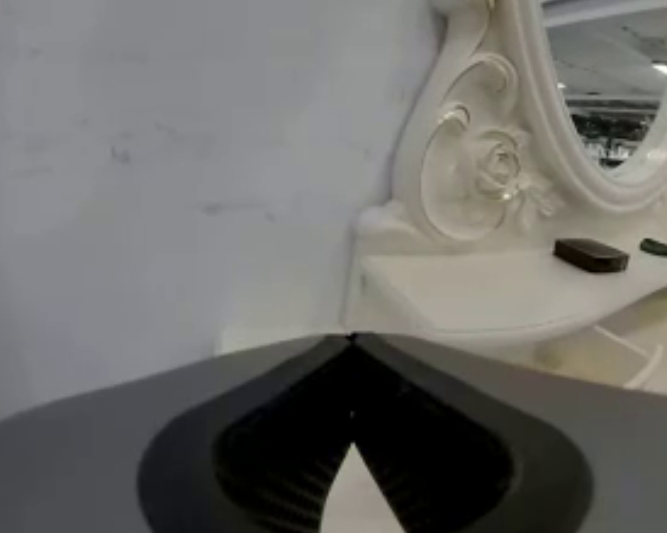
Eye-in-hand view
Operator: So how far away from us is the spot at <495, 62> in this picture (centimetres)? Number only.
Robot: 28.9
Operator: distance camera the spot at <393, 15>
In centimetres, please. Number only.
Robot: 28.8
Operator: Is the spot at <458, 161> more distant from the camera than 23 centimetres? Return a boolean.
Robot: true
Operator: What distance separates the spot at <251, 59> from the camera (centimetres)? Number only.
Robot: 27.3
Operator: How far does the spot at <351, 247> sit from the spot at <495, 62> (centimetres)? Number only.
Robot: 23.0
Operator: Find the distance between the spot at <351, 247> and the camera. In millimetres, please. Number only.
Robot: 367
